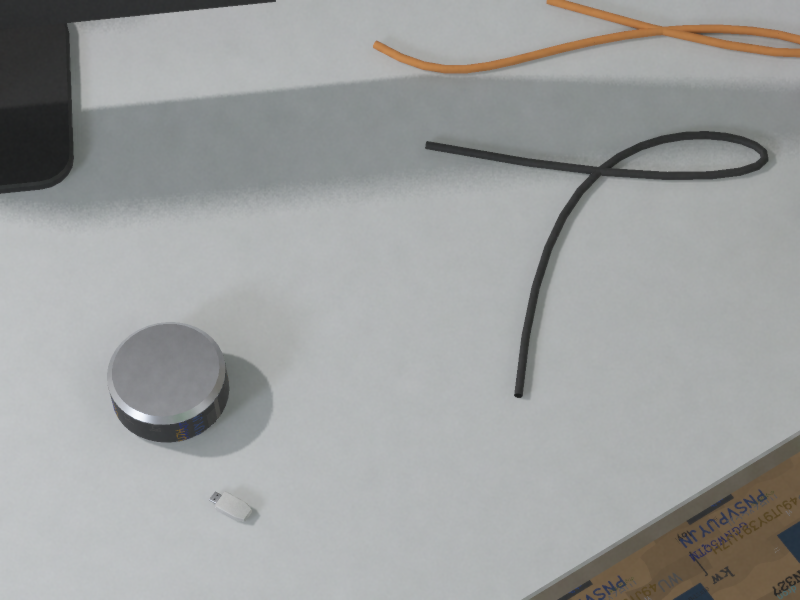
Prompt: From where this photo was taken, how far away is point [388, 551]? [cm]
Response: 221

Prompt: the depth at the can at [168, 382]? [cm]
Response: 225

Prompt: Guess how far the plug at [231, 506] is from the lens. [cm]
Response: 223

Prompt: In the actual world, the plug at [231, 506] is how far from the can at [168, 382]? [cm]
Response: 10

Prompt: How far off is point [375, 29] from whoever took this picture? [cm]
Response: 245

Prompt: Please report the distance between the lens and point [625, 51]. [cm]
Response: 243

